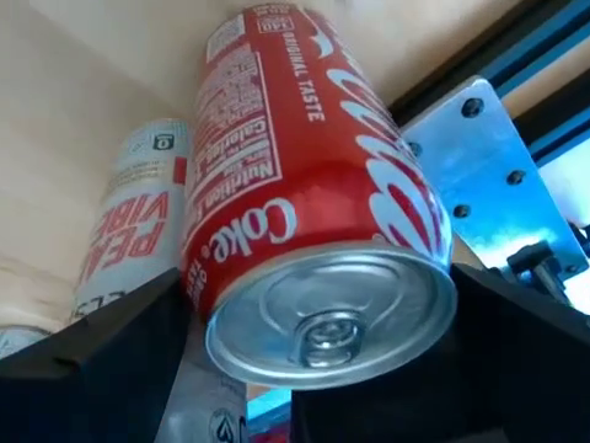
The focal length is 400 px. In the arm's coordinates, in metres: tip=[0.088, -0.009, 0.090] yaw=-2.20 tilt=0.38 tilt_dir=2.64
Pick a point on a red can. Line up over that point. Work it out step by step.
Red can: at (318, 231)
Going straight down, the gripper lands at: (297, 106)
Offset right in the image ~ -0.005 m (measured in the arm's xy plane; from this camera angle, the point appears right of the landing spot)
Offset up in the image ~ 0.034 m (measured in the arm's xy plane; from this camera angle, the point appears below the landing spot)
Image right, in the arm's axes = (cos(yaw), sin(yaw)) = (cos(-2.20), sin(-2.20)) = (-0.589, -0.808)
Image up, in the arm's axes = (-sin(yaw), cos(yaw)) = (0.808, -0.589)
Move = offset right * image right + offset up * image up = -0.005 * (-0.589, -0.808) + 0.034 * (0.808, -0.589) = (0.030, -0.016) m
Goal = tip + move = (0.088, -0.009) + (0.030, -0.016) = (0.118, -0.025) m
Length of the move = sqrt(0.030**2 + (-0.016)**2) = 0.034 m
Lined up already (within 0.02 m)? 0.034 >= 0.02, so no
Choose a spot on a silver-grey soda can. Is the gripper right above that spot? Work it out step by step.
Silver-grey soda can: at (133, 250)
Going straight down, the gripper lands at: (297, 106)
Offset right in the image ~ -0.060 m
Offset up in the image ~ -0.008 m
Image right, in the arm's axes = (cos(yaw), sin(yaw)) = (cos(-2.20), sin(-2.20)) = (-0.589, -0.808)
Image up, in the arm's axes = (-sin(yaw), cos(yaw)) = (0.808, -0.589)
Move = offset right * image right + offset up * image up = -0.060 * (-0.589, -0.808) + (-0.008) * (0.808, -0.589) = (0.029, 0.053) m
Goal = tip + move = (0.088, -0.009) + (0.029, 0.053) = (0.117, 0.044) m
Length of the move = sqrt(0.029**2 + 0.053**2) = 0.060 m
Lined up (within 0.02 m)? 0.060 >= 0.02, so no
